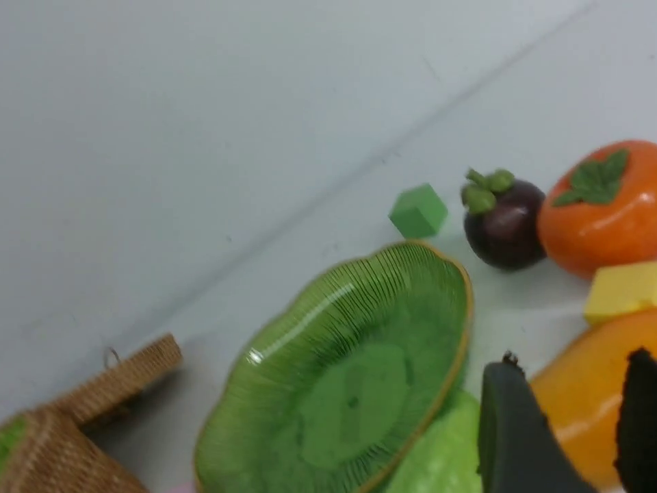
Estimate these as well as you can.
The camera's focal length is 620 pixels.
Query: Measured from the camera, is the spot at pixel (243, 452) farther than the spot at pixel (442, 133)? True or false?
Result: False
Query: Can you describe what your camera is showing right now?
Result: I see a green oval dish on a pale surface, surrounded by colourful fruit- and vegetable-like items, small blocks and a brown woven item, with dark gripper fingers at the lower right.
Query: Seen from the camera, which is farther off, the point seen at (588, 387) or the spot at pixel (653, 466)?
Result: The point seen at (588, 387)
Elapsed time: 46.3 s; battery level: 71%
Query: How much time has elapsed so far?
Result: 46.3 seconds have elapsed.
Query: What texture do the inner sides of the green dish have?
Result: Ribbed, with fine ridges
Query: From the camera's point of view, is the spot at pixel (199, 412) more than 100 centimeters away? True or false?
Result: False
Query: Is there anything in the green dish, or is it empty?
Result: The green dish is empty.
